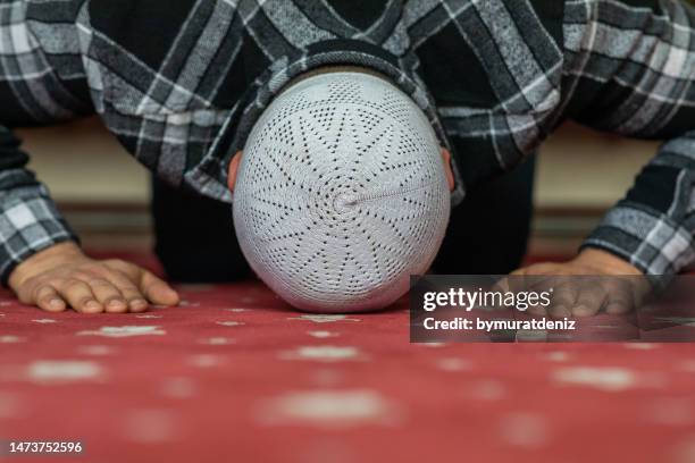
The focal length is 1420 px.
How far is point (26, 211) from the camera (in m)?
1.275
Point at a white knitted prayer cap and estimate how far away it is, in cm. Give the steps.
Location: (341, 194)
Opposite edges: (329, 310), (352, 72)
Size in pixels = √((352 − 329)² + (310 − 72)²) = 239 px
Actual size ≈ 18.5 cm
Depth = focal length × actual size / size in pixels = 1420 × 18.5 / 239 = 109.9 cm
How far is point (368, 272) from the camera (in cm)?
110.7
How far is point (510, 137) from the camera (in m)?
1.254
